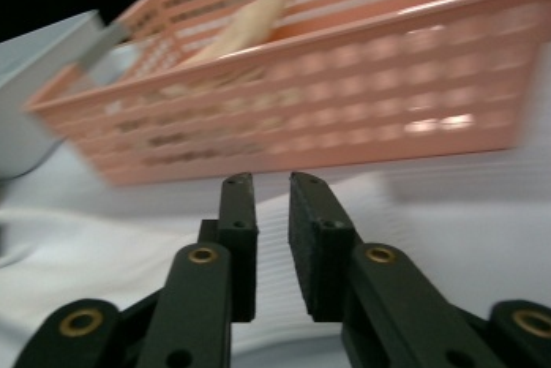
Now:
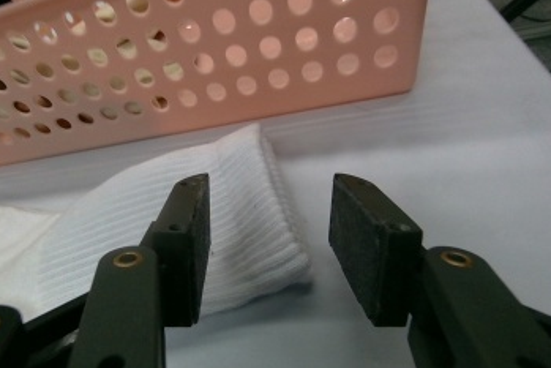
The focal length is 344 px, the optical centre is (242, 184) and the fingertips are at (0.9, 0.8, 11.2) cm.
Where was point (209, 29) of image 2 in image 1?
[336, 89]
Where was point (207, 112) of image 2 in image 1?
[319, 155]
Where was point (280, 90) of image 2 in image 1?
[389, 141]
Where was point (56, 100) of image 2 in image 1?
[187, 138]
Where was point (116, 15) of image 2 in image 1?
[260, 76]
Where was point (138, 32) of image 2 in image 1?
[275, 89]
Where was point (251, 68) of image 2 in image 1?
[366, 122]
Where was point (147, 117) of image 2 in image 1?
[264, 156]
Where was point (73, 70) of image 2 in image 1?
[209, 116]
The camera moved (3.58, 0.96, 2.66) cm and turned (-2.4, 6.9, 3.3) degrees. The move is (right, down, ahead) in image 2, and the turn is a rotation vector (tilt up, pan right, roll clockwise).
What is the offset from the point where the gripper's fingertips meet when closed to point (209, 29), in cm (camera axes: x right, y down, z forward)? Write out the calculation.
Match in image 1: (336, 89)
Lens distortion: small
Corrected for the turn = (336, 89) rotated by (2.4, -6.9, -3.3) degrees = (288, 72)
Shift in x = 288 - 209 = 79 px
Pixels from centre = 288 - 242 = 46 px
Depth = (focal length × move right - pixels from centre × move ahead) / shift = (344 × 3.58 - 46 × 2.66) / 79 = (1231.52 - 122.36) / 79 = 1109.16 / 79 = 14.0 cm
Right of the camera = (x - centre x) × depth / focal length = (209 - 242) × 14.0 / 344 = -1.3 cm
Down from the camera = (y - centre y) × depth / focal length = (29 - 184) × 14.0 / 344 = -6.3 cm
From the fingertips = (right, down, depth) - fingertips = (-1.3, -6.3, 14.0) - (0.9, 0.8, 11.2) = (-2.2, -7.1, 2.8) cm
Between the fingers? no
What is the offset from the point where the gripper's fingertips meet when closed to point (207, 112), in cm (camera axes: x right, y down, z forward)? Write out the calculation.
Match in image 1: (319, 155)
Lens distortion: small
Corrected for the turn = (319, 155) rotated by (2.4, -6.9, -3.3) degrees = (275, 138)
Shift in x = 275 - 207 = 68 px
Pixels from centre = 275 - 242 = 33 px
Depth = (focal length × move right - pixels from centre × move ahead) / shift = (344 × 3.58 - 33 × 2.66) / 68 = (1231.52 - 87.78) / 68 = 1143.74 / 68 = 16.8 cm
Right of the camera = (x - centre x) × depth / focal length = (207 - 242) × 16.8 / 344 = -1.7 cm
Down from the camera = (y - centre y) × depth / focal length = (112 - 184) × 16.8 / 344 = -3.5 cm
From the fingertips = (right, down, depth) - fingertips = (-1.7, -3.5, 16.8) - (0.9, 0.8, 11.2) = (-2.6, -4.3, 5.6) cm
Between the fingers? no
